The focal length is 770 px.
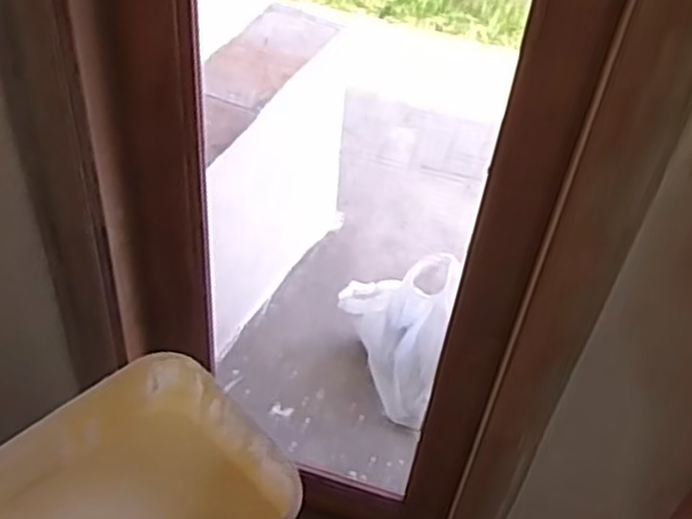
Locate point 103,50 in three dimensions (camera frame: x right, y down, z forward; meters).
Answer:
(-0.188, -0.162, 0.599)

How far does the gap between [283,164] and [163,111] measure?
953 mm

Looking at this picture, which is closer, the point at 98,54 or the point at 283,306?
the point at 98,54

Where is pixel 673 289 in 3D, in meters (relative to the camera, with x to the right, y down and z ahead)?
(0.224, 0.021, 0.530)

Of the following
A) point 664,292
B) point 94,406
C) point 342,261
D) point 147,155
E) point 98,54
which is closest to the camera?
point 94,406

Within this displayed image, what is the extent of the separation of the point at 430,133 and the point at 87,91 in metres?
1.995

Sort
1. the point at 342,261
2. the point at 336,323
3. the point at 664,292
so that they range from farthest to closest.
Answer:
the point at 342,261, the point at 336,323, the point at 664,292

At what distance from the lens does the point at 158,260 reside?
749 millimetres

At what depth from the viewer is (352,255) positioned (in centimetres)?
193.6

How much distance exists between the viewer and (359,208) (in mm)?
2105

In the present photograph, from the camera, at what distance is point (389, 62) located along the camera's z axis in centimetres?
259.6

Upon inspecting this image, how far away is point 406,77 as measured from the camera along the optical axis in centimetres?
261.8

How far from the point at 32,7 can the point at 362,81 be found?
2.095m

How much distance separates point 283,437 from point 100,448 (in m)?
1.030

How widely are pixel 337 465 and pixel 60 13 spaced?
105.5 cm

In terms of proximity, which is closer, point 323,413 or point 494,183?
point 494,183

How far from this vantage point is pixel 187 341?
2.720ft

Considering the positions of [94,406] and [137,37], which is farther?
[137,37]

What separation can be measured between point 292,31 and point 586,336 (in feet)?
4.092

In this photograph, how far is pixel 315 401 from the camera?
1.527 metres

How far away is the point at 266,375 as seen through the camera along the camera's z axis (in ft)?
5.107

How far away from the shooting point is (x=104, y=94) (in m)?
0.619

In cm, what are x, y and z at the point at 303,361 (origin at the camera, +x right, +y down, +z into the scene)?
(-9.0, 21.4, 159.9)
